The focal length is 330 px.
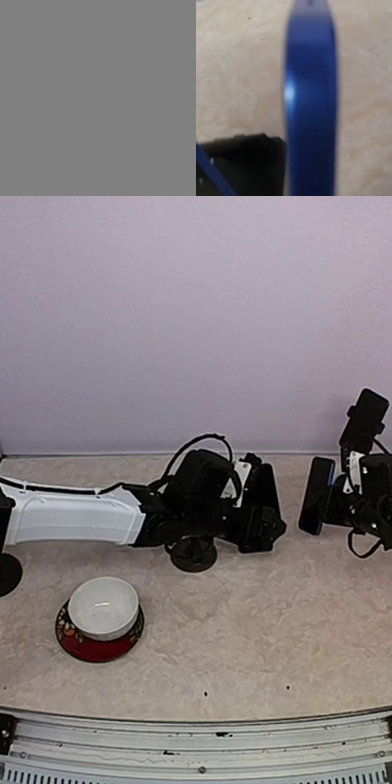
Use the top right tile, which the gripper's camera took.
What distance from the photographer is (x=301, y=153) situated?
0.159 feet

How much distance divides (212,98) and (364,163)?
7.25 inches

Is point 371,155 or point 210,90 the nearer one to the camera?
point 371,155

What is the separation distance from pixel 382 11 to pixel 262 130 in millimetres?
172

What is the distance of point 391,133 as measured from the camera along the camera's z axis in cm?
25.1

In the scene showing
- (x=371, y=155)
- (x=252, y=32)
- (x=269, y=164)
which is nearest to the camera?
(x=371, y=155)

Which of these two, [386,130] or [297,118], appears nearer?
[297,118]

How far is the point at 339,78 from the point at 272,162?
9.8cm

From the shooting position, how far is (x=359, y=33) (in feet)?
1.05

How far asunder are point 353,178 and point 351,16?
17.5 cm

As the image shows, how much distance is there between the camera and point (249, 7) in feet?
1.37

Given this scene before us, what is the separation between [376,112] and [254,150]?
0.11 meters

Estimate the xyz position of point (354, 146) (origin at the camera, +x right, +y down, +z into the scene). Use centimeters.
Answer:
(4.9, 3.9, 25.8)

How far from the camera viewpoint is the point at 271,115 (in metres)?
0.31

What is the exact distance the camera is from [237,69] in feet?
1.18

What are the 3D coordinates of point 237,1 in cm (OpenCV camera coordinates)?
(-7.8, -13.3, 43.5)

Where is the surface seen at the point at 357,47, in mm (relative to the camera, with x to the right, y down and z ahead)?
(62, -49, 311)

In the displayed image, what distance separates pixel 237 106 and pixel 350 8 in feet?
0.53

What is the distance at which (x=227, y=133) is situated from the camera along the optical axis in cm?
31.6

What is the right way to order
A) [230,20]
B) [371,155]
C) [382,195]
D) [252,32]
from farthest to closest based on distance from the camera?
[230,20] > [252,32] > [371,155] > [382,195]

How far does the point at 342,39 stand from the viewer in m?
0.32

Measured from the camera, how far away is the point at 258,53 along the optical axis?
360mm
